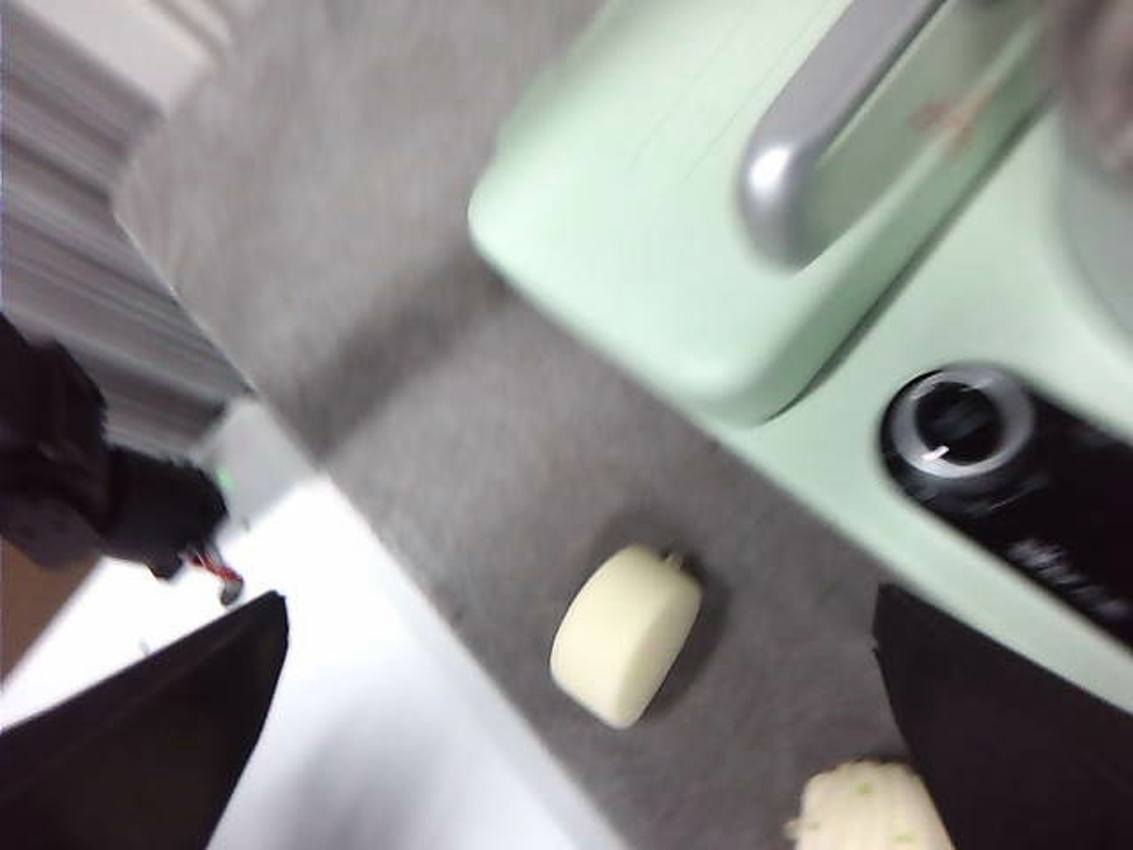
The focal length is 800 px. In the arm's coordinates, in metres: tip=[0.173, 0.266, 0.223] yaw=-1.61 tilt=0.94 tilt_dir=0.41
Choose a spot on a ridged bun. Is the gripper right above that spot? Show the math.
Ridged bun: at (868, 813)
Going straight down, the gripper lands at: (872, 720)
Error right in the picture ≈ 0.000 m
Error up in the picture ≈ -0.028 m
Picture right, in the arm's axes = (cos(yaw), sin(yaw)) = (cos(-1.61), sin(-1.61)) = (-0.039, -0.999)
Picture up, in the arm's axes = (-sin(yaw), cos(yaw)) = (0.999, -0.039)
Move = error right × picture right + error up × picture up = 0.000 × (-0.039, -0.999) + (-0.028) × (0.999, -0.039) = (-0.028, 0.001) m
Target = tip + move = (0.173, 0.266) + (-0.028, 0.001) = (0.145, 0.267) m
Length of the move = √((-0.028)² + 0.001²) = 0.028 m
Lined up (within 0.02 m)? 0.028 ≥ 0.02, so no
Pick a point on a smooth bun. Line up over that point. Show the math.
Smooth bun: at (624, 634)
Going straight down, the gripper lands at: (872, 720)
Error right in the picture ≈ -0.073 m
Error up in the picture ≈ 0.029 m
Picture right, in the arm's axes = (cos(yaw), sin(yaw)) = (cos(-1.61), sin(-1.61)) = (-0.039, -0.999)
Picture up, in the arm's axes = (-sin(yaw), cos(yaw)) = (0.999, -0.039)
Move = error right × picture right + error up × picture up = -0.073 × (-0.039, -0.999) + 0.029 × (0.999, -0.039) = (0.032, 0.072) m
Target = tip + move = (0.173, 0.266) + (0.032, 0.072) = (0.205, 0.338) m
Length of the move = √(0.032² + 0.072²) = 0.079 m
Lined up before the move (within 0.02 m)? 0.079 ≥ 0.02, so no
